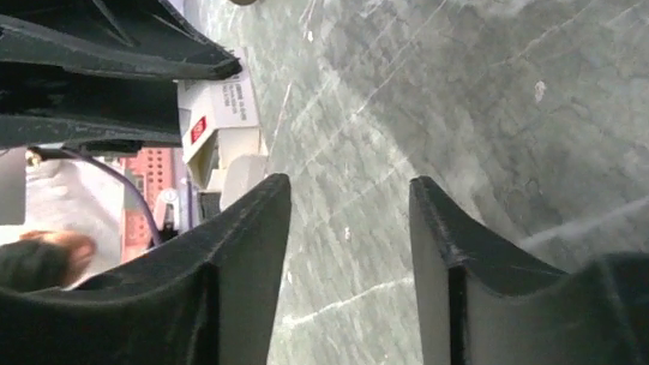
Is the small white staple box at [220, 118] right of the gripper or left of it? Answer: left
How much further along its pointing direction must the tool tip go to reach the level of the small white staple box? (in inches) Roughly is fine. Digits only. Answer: 1
